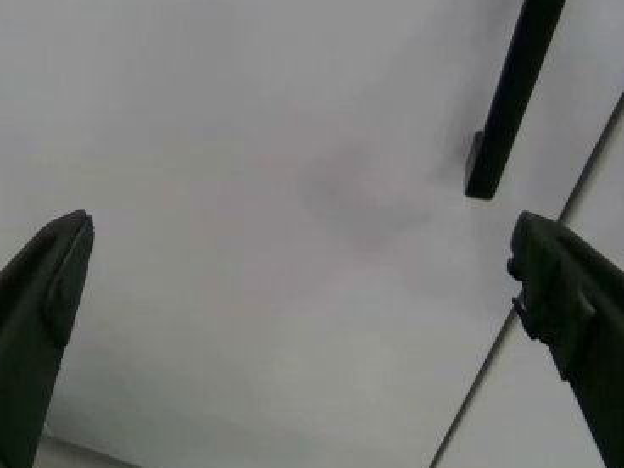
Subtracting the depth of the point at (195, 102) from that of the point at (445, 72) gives -1.5 inches.
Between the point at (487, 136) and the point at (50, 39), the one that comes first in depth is the point at (487, 136).
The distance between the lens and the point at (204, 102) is 10.0 inches.
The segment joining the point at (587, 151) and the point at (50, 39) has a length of 9.4 inches.
